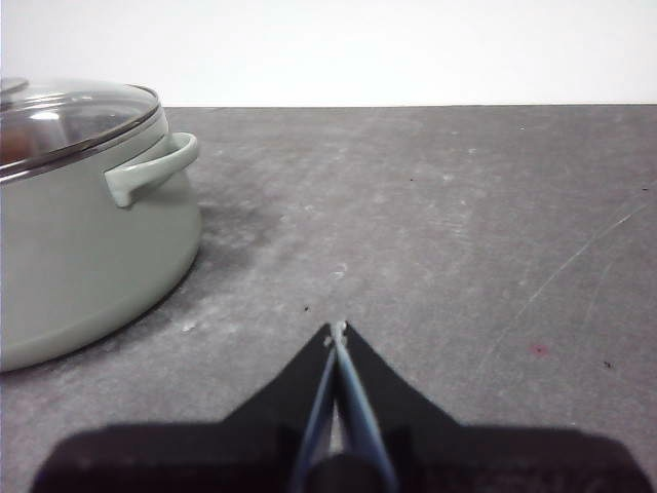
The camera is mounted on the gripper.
[request] Need to know the nearer one: point (369, 230) or point (141, 449).
[reply] point (141, 449)
[request] So how far away from us is point (100, 162) in this picture, in inches?
[reply] 11 inches
[request] Which is closer to the camera if you compare point (274, 226) and point (545, 305)?
[reply] point (545, 305)
[request] I'd like to know the distance between point (369, 230) and point (392, 379). In inches, please.
[reply] 14 inches
[request] Any idea how far point (274, 226) is from point (634, 336), in inches?
[reply] 12 inches
[request] Nearer to camera: point (634, 336), or point (392, 379)?
[reply] point (392, 379)
[request] I'm wondering how far point (545, 305) is from point (100, 162). In inches, please.
[reply] 12 inches
